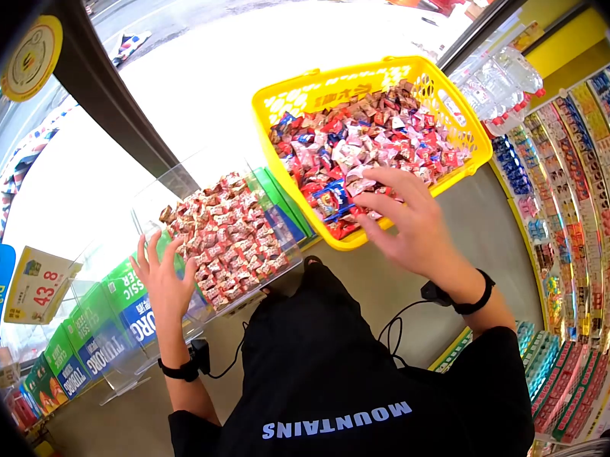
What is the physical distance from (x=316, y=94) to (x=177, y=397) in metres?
0.632

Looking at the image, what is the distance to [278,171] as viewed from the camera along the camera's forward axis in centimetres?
33.6

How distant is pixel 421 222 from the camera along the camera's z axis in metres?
0.219

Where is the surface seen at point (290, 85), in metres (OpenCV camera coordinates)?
(-0.030, -0.251, 0.354)

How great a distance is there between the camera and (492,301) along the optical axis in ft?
0.834

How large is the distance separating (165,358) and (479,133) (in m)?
0.789

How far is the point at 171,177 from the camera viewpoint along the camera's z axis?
1.705 feet

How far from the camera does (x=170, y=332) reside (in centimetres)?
30.3

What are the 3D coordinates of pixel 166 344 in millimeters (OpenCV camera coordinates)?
(-231, 186, 300)

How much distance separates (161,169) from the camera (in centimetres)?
43.7

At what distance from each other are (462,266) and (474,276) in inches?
1.39

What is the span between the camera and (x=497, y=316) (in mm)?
251

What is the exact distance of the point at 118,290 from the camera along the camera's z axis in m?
0.468

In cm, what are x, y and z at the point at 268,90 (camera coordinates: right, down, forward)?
(-6.4, -23.0, 34.0)

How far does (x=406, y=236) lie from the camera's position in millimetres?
229
